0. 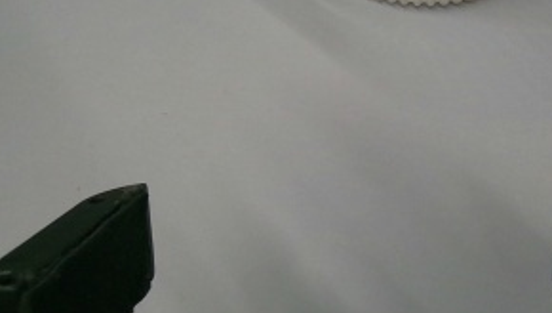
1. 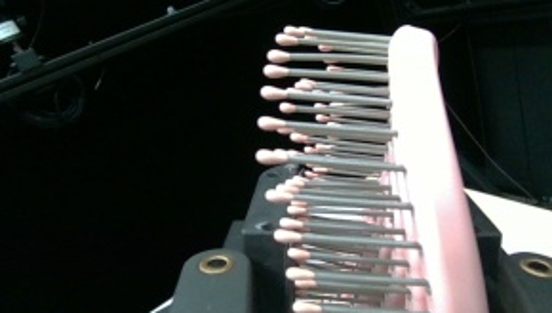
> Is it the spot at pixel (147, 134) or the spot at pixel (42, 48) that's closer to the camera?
The spot at pixel (42, 48), I think.
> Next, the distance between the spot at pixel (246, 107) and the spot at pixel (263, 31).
I'd say 20.9 cm.
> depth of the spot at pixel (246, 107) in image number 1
The camera is 115.6 cm from the spot at pixel (246, 107) in image number 1.
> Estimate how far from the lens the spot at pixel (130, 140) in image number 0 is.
20.7 cm or so.
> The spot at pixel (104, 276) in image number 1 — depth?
The spot at pixel (104, 276) in image number 1 sits about 105.9 cm away.
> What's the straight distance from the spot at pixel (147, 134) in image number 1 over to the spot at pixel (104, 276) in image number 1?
Approximately 36.8 cm.
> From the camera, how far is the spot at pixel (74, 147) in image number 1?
It's about 98.2 cm away.
